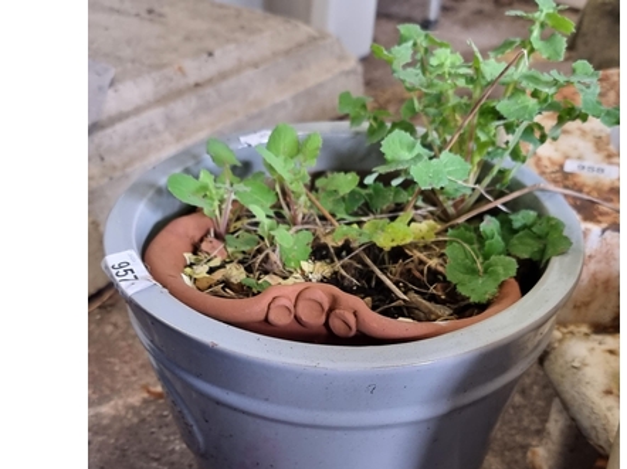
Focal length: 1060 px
Teleop here, how wide is the number 957 label at pixel (126, 272) so I can set the jaws? -> 3.4 centimeters
need distance the grey plastic plant pot at pixel (334, 408) to the number 957 label at pixel (126, 272) -> 16.5 centimeters
Which has the lower depth value, the plant stem at pixel (519, 194) or the grey plastic plant pot at pixel (334, 408)? -> The grey plastic plant pot
